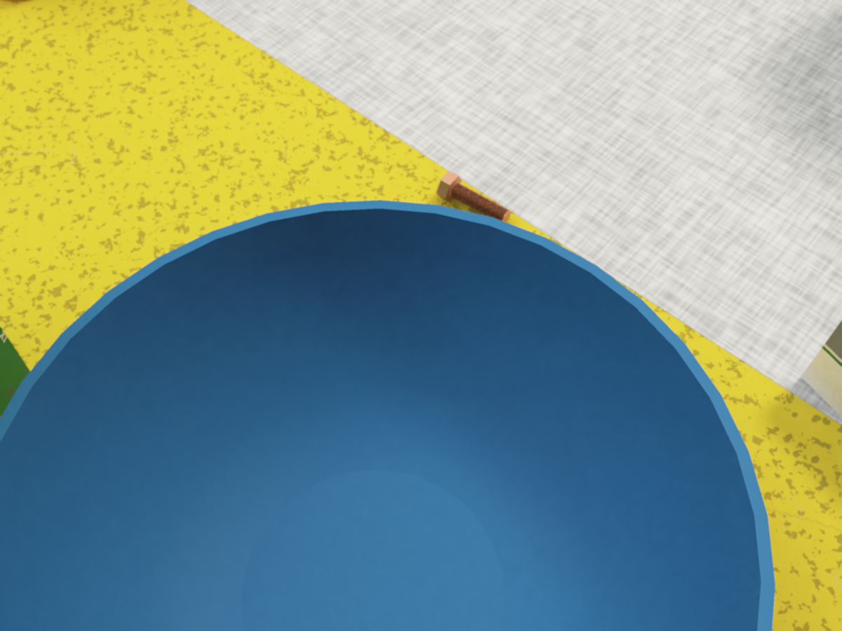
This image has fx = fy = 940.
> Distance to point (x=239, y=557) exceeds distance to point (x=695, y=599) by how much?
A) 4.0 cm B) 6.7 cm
A)
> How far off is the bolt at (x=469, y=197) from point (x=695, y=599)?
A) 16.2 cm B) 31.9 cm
A)
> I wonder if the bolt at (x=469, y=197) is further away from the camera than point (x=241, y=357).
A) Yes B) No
A)
